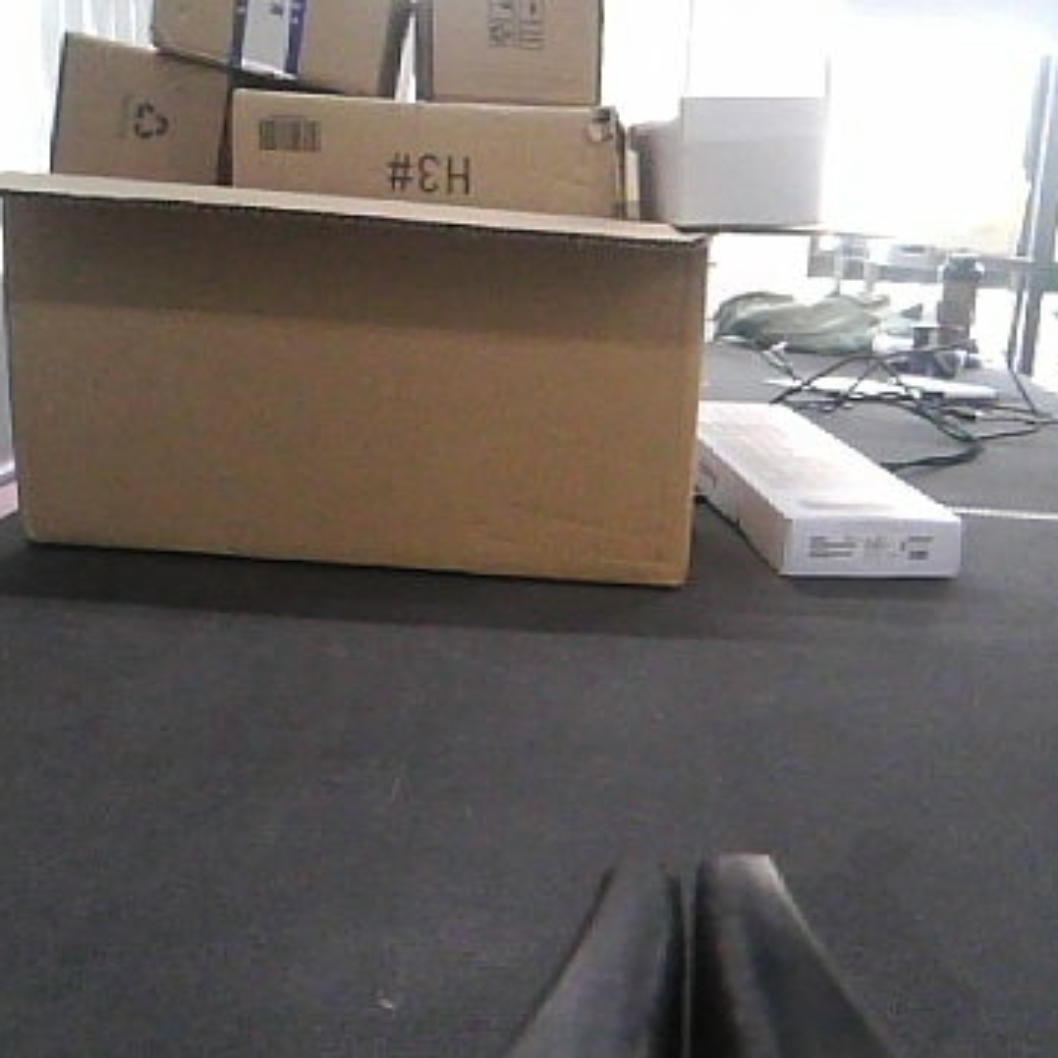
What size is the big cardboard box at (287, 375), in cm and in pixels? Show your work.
Actual size ≈ 44.1 cm
Opposite edges: (10, 355), (697, 405)
Size in the image = √((697 − 10)² + (405 − 355)²) = 689 px
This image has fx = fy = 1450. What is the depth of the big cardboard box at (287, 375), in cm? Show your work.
Distance from the camera = focal length × actual size ÷ size in the image = 1450 × 44.1 ÷ 689 = 92.8 cm
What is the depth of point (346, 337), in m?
0.936
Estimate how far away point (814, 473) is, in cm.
121.4
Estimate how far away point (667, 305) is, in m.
0.936
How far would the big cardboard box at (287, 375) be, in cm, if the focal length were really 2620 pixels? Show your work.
Distance from the camera = focal length × actual size ÷ size in the image = 2620 × 44.1 ÷ 689 = 167.7 cm
